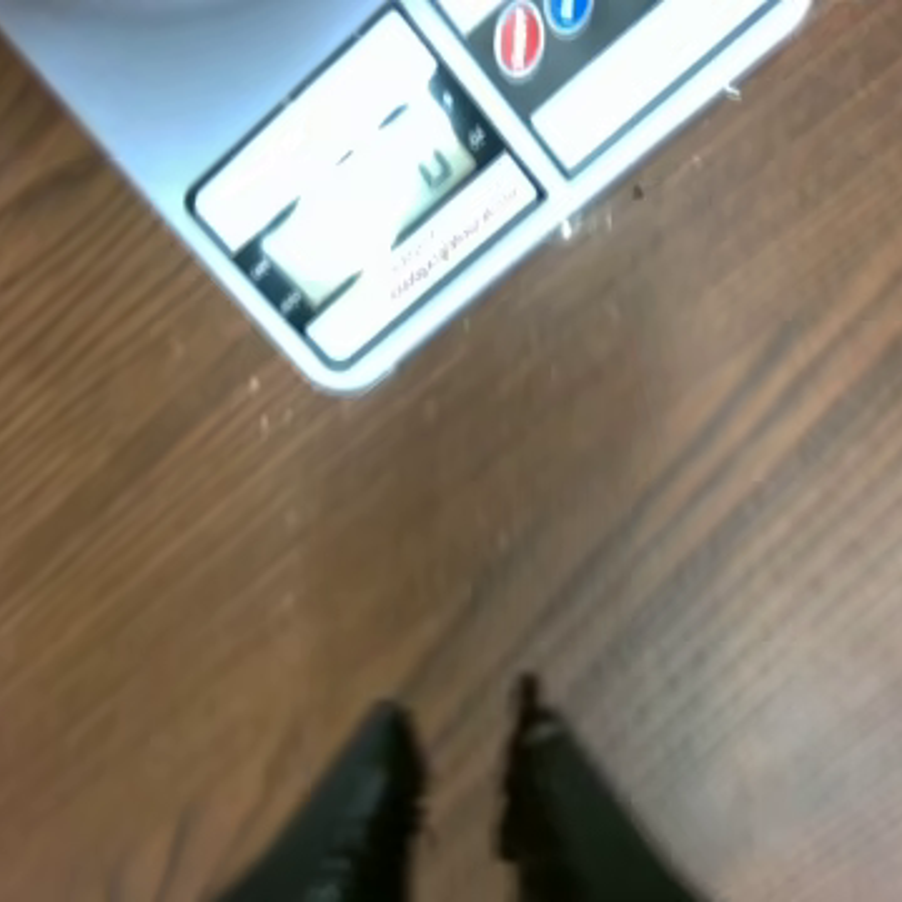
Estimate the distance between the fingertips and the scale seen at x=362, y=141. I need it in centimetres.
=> 14.4 cm
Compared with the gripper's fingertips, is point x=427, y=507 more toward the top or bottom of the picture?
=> top
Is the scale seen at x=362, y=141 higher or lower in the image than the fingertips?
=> higher
